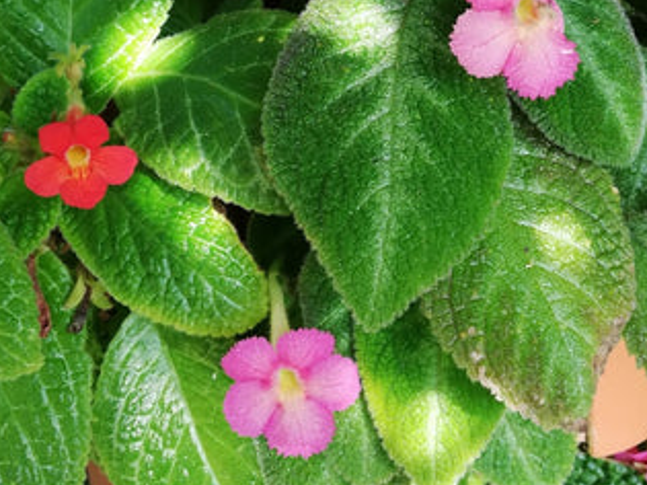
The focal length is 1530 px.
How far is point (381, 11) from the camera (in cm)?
36.9
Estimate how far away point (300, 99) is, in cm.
35.4
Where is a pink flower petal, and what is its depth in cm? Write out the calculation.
Location: (300, 428)
Endpoints: (263, 434), (333, 422)
Size in pixels = sqrt((333 - 263)^2 + (434 - 422)^2) = 71 px
Actual size: about 1.7 cm
Depth = focal length * actual size / size in pixels = 1530 * 1.7 / 71 = 36.6 cm
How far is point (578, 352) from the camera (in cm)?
35.4
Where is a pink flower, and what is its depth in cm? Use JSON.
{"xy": [514, 21], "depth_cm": 34.3}
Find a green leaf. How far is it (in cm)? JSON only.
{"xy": [387, 134], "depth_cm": 34.9}
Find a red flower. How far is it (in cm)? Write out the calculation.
Location: (79, 161)
Endpoints: (25, 173), (132, 151)
Size in pixels = sqrt((132 - 25)^2 + (173 - 151)^2) = 109 px
Actual size: about 2.5 cm
Depth = focal length * actual size / size in pixels = 1530 * 2.5 / 109 = 35.1 cm
